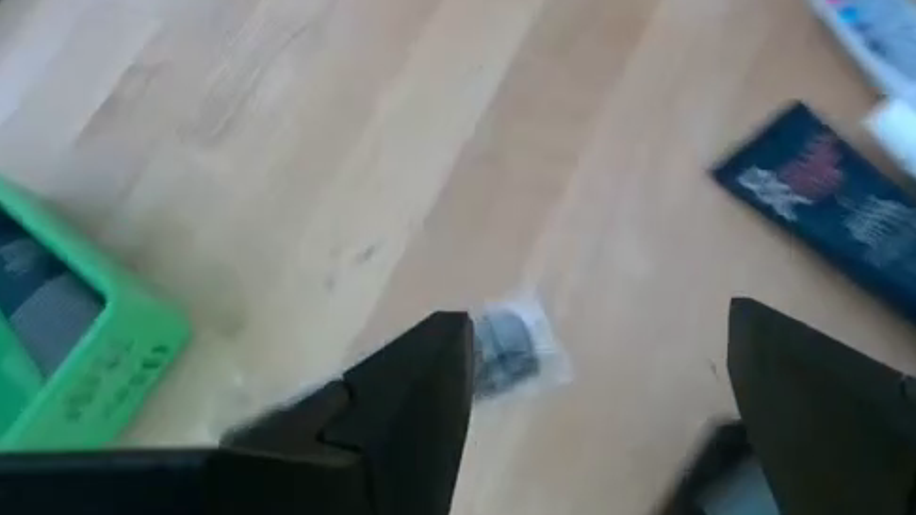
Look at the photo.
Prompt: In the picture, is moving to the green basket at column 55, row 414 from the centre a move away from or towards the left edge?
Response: Towards

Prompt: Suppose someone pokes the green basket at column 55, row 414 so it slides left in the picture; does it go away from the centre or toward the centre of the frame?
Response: Away from the centre

